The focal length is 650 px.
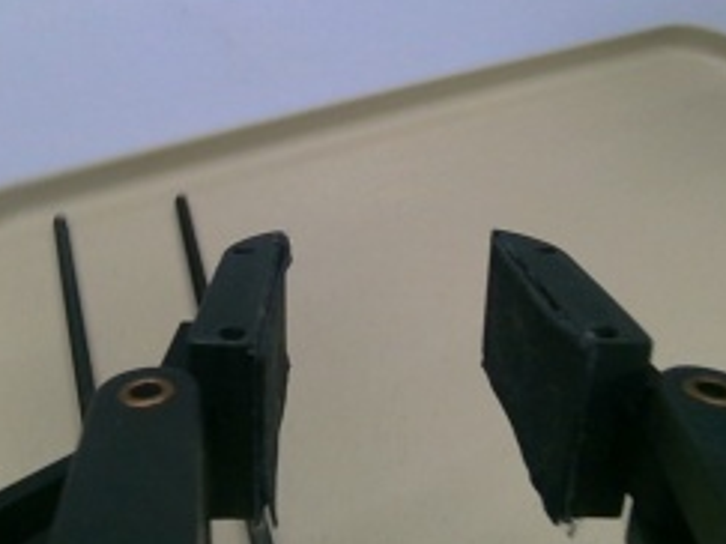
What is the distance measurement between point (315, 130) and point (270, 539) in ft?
0.518

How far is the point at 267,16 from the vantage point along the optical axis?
1.068 feet

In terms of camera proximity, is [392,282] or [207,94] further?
[207,94]

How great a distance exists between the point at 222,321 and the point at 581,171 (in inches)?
8.70

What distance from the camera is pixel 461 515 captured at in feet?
0.560

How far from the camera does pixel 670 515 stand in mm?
69

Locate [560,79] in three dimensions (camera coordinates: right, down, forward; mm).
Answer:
(93, -91, 309)

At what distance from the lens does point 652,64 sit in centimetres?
32.8

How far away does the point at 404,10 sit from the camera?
343 millimetres

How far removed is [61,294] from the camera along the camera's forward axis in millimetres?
198

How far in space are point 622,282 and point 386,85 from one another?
136mm

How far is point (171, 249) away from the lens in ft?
0.707

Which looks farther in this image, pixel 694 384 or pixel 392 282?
pixel 392 282

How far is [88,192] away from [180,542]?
0.198 metres

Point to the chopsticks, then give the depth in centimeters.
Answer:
[73, 300], 19.5 centimeters

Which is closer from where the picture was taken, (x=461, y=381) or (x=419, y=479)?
(x=419, y=479)

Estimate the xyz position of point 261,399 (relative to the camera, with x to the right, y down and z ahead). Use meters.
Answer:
(-0.012, 0.015, 0.075)

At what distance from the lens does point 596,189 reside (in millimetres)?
260
